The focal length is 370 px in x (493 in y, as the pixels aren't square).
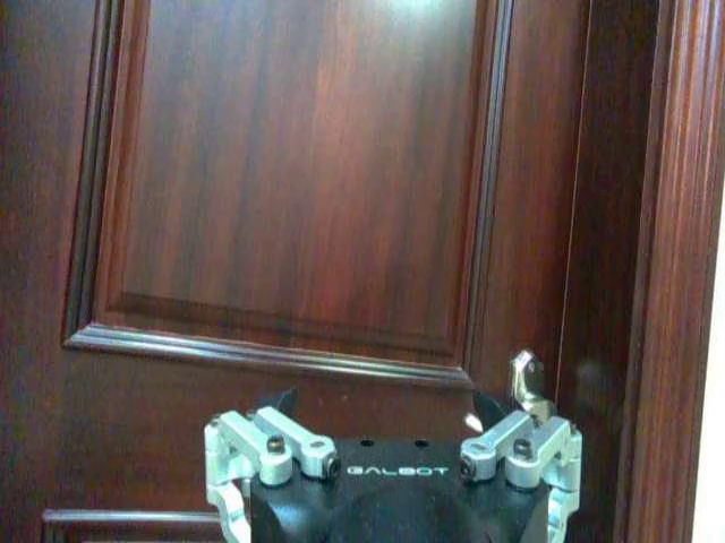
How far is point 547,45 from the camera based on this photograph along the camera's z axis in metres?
0.476

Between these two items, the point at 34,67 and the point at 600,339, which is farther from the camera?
the point at 600,339

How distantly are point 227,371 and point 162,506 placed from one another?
0.123 metres

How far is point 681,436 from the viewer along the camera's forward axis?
1.229 ft

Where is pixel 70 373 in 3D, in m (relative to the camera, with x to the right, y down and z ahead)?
(-0.293, 0.073, 0.361)

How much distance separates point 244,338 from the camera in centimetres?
39.8

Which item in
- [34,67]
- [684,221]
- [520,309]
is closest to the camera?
[34,67]

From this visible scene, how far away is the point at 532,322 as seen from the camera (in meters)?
0.474

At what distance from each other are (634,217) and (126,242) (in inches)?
21.30

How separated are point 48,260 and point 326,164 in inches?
11.23

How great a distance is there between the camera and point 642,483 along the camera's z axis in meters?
0.375

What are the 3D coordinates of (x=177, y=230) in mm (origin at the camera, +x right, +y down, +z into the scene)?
(-198, -36, 382)

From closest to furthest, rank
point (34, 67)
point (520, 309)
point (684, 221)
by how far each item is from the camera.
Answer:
point (34, 67) < point (684, 221) < point (520, 309)

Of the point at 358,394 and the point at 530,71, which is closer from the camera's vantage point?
the point at 358,394

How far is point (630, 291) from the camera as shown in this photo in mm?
396

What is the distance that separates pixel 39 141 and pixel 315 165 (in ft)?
0.875

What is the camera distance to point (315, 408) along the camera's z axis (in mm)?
414

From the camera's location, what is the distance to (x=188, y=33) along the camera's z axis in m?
0.382

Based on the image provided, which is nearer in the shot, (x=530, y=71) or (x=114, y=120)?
(x=114, y=120)

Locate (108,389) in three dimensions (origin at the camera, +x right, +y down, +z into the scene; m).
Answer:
(-0.262, 0.087, 0.368)

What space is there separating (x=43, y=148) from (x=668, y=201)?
0.635 meters

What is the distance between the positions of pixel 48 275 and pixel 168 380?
0.135 m

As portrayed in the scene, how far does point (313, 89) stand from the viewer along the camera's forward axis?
411 millimetres
